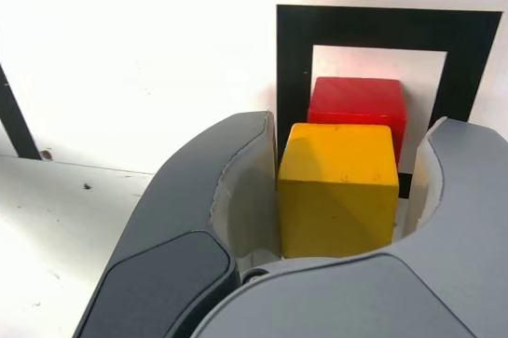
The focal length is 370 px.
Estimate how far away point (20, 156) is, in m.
0.258
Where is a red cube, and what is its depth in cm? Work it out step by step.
Position in the image: (341, 101)
Opposite edges: (310, 103), (405, 124)
Span in pixels = √((405 - 310)² + (124 - 103)²) = 97 px
Actual span ≈ 4.0 cm
Depth = focal length · actual span / span in pixels = 370 · 4.0 / 97 = 15.3 cm
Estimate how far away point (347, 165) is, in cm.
12.3
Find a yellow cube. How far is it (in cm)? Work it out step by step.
Position in the image: (337, 176)
Opposite edges: (279, 190), (397, 190)
Span in pixels = 397 - 279 = 118 px
Actual span ≈ 3.8 cm
Depth = focal length · actual span / span in pixels = 370 · 3.8 / 118 = 11.9 cm
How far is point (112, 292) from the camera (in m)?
0.065
